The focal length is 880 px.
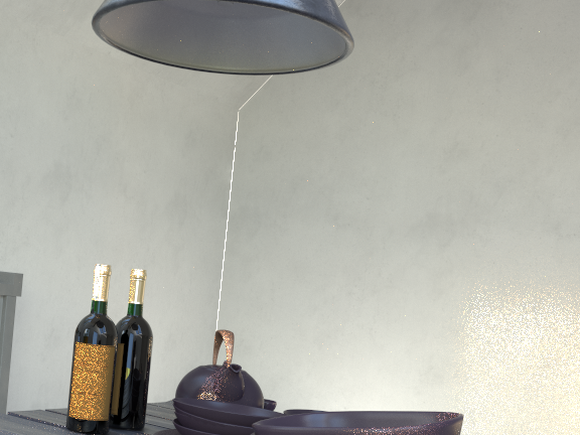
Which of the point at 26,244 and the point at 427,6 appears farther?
the point at 427,6

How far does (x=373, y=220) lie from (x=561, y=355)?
52.6 inches

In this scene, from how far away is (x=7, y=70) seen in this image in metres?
4.32

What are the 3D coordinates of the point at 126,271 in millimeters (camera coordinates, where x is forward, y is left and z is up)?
(5155, 965, -311)

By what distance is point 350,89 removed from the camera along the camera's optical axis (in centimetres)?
577

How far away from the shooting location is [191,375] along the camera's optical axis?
6.59 feet

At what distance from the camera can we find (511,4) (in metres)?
5.36

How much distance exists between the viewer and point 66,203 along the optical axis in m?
4.70

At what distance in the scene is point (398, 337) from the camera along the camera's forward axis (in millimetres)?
5388

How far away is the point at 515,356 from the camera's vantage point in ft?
16.6

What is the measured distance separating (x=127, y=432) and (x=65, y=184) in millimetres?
3088

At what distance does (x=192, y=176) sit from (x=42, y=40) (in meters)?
1.49

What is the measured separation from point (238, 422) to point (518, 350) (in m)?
3.75

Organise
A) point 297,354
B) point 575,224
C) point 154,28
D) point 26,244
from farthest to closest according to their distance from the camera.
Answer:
point 297,354 > point 575,224 > point 26,244 > point 154,28

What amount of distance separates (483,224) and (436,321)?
61cm

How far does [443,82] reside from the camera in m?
5.48

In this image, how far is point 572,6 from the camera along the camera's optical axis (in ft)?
17.0

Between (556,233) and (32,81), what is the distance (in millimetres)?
2883

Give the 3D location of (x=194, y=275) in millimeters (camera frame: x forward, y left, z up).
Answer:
(5767, 622, -375)

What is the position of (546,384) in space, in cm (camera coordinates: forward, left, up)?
(496, -136, -91)

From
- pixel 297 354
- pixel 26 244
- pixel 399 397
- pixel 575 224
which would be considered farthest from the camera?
pixel 297 354

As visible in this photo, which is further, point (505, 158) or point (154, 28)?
point (505, 158)

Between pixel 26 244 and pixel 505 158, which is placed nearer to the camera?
pixel 26 244
